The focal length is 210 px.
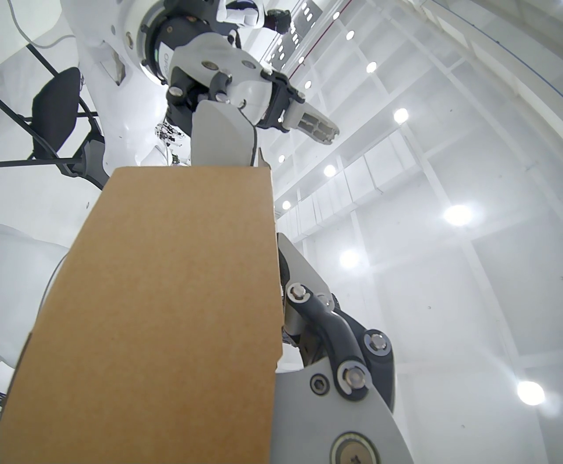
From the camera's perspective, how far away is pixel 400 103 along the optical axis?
4465 mm

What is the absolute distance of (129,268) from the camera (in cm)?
7.0

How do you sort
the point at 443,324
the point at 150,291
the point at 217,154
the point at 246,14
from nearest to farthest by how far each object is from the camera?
the point at 150,291
the point at 217,154
the point at 246,14
the point at 443,324

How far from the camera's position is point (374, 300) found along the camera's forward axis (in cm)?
386.9

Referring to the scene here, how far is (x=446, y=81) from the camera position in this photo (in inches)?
151.53

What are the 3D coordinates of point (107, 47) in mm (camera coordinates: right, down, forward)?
(-160, -184, 183)

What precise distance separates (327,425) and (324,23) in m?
9.702

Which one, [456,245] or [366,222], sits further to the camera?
[366,222]

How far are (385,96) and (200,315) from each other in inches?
246.94

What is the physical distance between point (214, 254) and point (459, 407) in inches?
159.36

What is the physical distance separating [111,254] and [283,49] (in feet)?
30.117

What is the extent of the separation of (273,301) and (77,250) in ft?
0.227

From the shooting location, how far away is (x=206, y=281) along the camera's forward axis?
0.069m

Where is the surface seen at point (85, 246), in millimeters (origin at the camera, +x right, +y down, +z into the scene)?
(-66, 3, 71)

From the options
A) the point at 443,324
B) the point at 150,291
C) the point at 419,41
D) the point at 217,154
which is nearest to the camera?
the point at 150,291

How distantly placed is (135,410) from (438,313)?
409.5cm

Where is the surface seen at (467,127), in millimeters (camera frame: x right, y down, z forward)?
(3409, -1948, 3451)

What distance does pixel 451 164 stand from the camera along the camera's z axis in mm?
3559

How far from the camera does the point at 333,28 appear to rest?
6.516 meters

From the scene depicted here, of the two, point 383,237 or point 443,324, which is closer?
point 443,324

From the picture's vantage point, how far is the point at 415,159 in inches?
155.49

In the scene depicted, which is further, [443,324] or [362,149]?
[362,149]

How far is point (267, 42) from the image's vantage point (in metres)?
6.237
